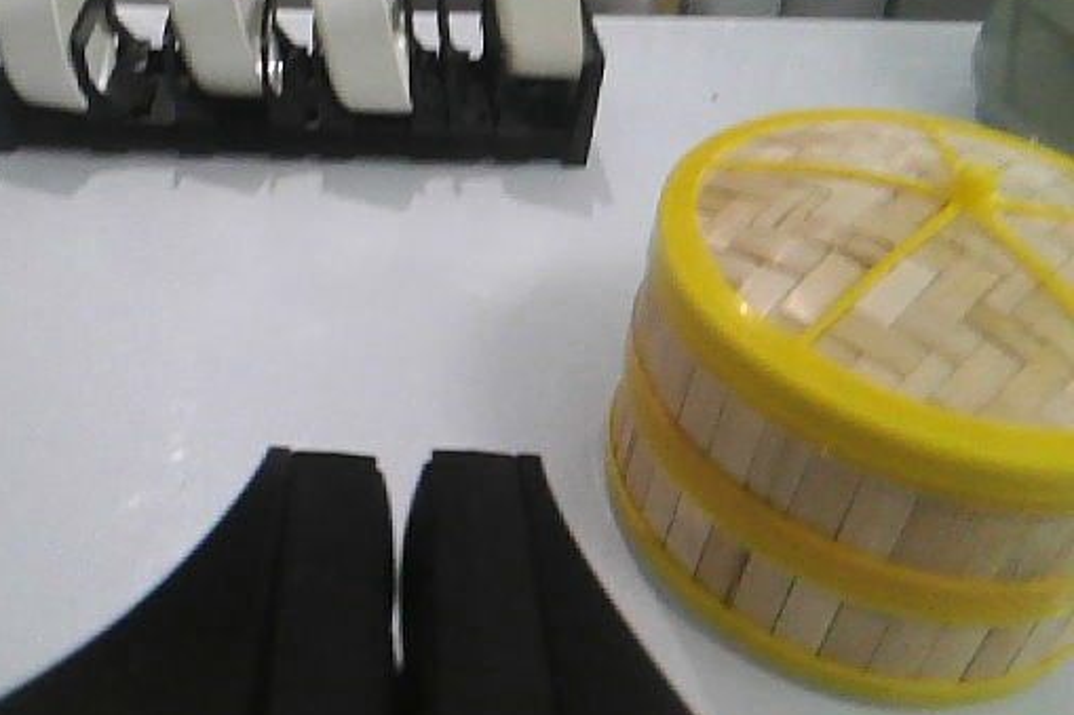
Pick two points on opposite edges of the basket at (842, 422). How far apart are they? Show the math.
Real size: about 25.1 cm
Opposite edges: (841, 112), (841, 690)
Size in the image = 690 - 112 = 578 px
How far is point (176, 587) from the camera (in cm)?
8.7
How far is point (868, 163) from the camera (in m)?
0.426
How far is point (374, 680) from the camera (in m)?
0.080
